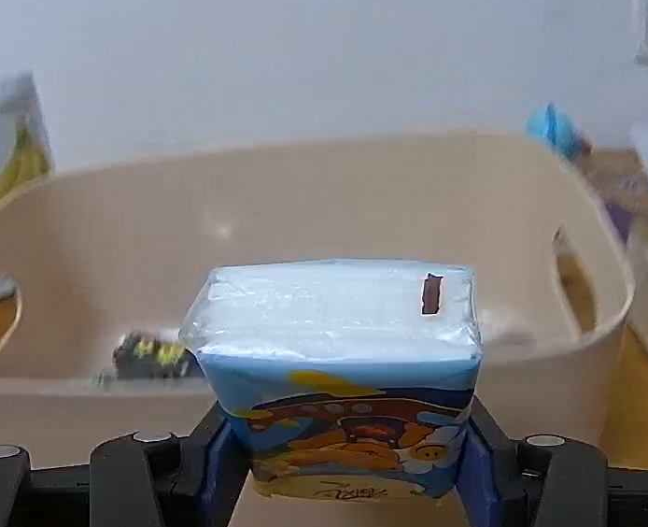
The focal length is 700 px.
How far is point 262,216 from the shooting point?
1.304 feet

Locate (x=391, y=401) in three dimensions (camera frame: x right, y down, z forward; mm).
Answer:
(10, 21, 104)

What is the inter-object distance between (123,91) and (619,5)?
0.488m

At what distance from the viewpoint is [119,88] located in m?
0.668

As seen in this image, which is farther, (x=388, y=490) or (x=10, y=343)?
(x=10, y=343)

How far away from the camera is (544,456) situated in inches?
3.83

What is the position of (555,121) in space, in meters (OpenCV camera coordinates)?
(0.187, -0.114, 0.535)

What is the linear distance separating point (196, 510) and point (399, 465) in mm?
37

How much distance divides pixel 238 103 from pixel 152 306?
0.981ft

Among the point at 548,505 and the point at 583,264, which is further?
the point at 583,264

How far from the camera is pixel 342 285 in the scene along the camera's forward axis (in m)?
0.108

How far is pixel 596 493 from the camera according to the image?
0.260 feet

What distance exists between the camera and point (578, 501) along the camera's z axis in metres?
0.078

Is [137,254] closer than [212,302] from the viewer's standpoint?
No

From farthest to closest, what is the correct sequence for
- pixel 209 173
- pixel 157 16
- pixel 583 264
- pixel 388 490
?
pixel 157 16, pixel 209 173, pixel 583 264, pixel 388 490

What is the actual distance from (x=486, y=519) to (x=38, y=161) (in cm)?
51.7

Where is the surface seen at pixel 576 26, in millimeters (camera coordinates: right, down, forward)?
(232, -218, 586)

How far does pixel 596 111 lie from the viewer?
2.046ft

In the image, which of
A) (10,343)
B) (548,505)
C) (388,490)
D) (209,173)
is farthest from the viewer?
(209,173)

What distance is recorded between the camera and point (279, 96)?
2.150ft

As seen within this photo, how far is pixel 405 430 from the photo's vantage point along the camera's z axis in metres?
0.110

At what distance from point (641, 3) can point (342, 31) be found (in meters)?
0.283

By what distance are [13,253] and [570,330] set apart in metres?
0.294
